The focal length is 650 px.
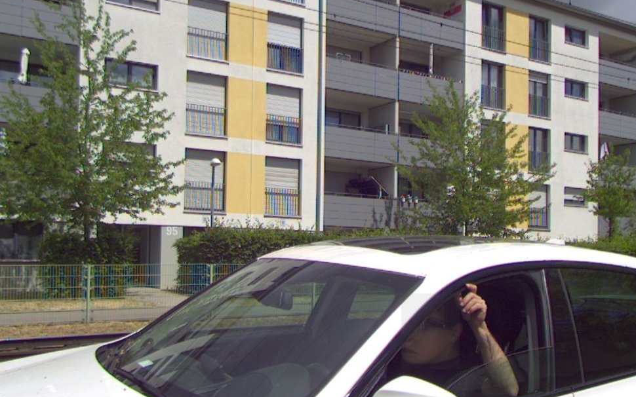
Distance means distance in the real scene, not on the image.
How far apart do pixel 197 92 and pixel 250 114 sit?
2.14 meters

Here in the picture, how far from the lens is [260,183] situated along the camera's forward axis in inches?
980

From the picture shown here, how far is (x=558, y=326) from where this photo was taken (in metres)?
2.29

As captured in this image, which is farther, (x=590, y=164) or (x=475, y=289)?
(x=590, y=164)

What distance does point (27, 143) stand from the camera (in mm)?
15396

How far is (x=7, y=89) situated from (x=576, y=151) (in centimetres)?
2807

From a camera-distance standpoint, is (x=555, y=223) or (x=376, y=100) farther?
(x=555, y=223)

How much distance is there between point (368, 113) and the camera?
98.6ft

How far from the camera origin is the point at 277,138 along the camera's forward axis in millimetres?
25395

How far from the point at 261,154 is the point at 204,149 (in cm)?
228

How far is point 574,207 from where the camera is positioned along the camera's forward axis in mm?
34656

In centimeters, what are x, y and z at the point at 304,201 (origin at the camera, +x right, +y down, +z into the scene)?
(-55, 13, 2585)

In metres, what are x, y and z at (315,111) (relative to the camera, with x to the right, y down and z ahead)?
(-0.12, -3.40, 26.45)

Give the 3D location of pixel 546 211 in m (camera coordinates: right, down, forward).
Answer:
(11.61, 0.68, 33.47)

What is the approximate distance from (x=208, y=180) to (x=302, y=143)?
427 centimetres

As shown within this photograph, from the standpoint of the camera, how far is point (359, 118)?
99.0 feet

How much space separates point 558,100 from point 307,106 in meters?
15.3

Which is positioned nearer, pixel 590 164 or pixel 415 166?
pixel 415 166

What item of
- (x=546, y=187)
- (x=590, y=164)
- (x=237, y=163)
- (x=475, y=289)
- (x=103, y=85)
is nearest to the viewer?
(x=475, y=289)

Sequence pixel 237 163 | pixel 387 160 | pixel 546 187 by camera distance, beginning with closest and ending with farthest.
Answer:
pixel 237 163, pixel 387 160, pixel 546 187

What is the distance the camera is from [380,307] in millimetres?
2105

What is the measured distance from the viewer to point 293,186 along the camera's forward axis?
84.6ft

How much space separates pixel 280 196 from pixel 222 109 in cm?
396
